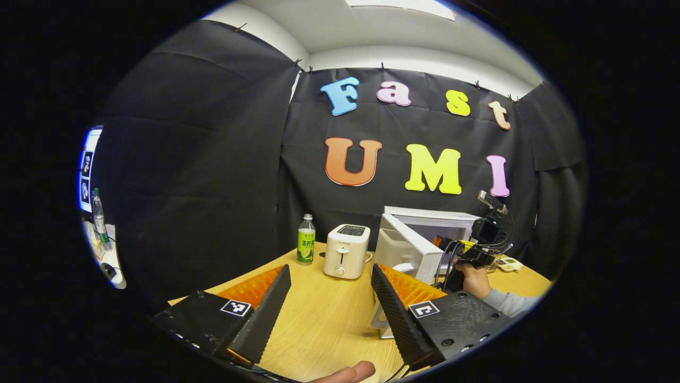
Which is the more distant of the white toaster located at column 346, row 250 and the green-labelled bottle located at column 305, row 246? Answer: I'd go with the green-labelled bottle.
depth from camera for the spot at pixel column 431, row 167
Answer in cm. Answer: Somewhere near 85.3 centimetres.
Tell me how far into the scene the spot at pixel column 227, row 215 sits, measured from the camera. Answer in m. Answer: 0.665 metres, roughly.
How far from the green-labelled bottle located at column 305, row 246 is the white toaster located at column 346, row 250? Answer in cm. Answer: Roughly 15.3 centimetres.
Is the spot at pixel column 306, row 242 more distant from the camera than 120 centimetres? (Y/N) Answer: N
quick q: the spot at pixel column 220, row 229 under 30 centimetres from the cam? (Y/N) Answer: N
